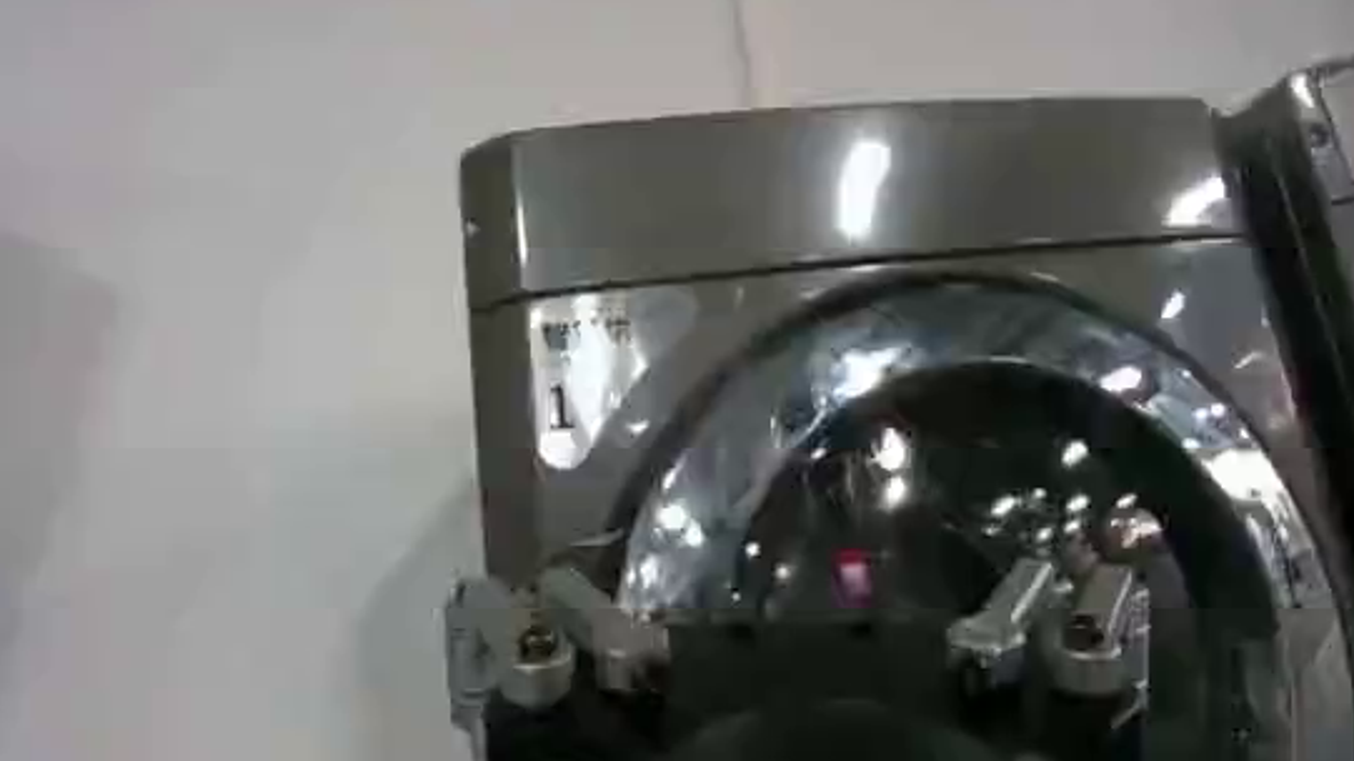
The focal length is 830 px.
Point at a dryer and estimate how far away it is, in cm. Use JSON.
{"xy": [914, 544], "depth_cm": 60.0}
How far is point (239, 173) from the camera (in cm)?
128.3
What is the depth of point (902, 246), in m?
0.65
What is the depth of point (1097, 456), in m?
0.65
